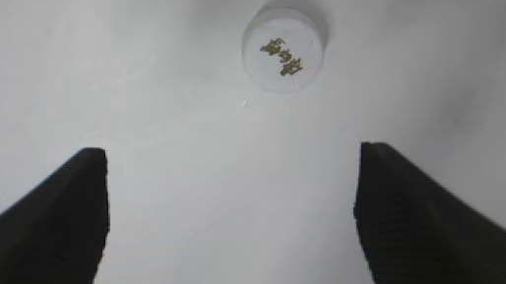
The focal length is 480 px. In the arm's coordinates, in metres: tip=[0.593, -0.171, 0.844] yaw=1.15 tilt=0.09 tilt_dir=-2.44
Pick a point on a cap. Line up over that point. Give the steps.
Cap: at (284, 50)
Where the gripper would land: (244, 85)
Offset right in the image ≈ 0.013 m
Offset up in the image ≈ 0.018 m
Image right, in the arm's axes = (cos(yaw), sin(yaw)) = (cos(1.15), sin(1.15)) = (0.408, 0.913)
Image up, in the arm's axes = (-sin(yaw), cos(yaw)) = (-0.913, 0.408)
Move = offset right * image right + offset up * image up = 0.013 * (0.408, 0.913) + 0.018 * (-0.913, 0.408) = (-0.011, 0.019) m
New position = tip + move = (0.593, -0.171) + (-0.011, 0.019) = (0.582, -0.152) m
Length of the move = sqrt((-0.011)^2 + 0.019^2) = 0.022 m
Already lined up (within 0.02 m)? 0.022 >= 0.02, so no
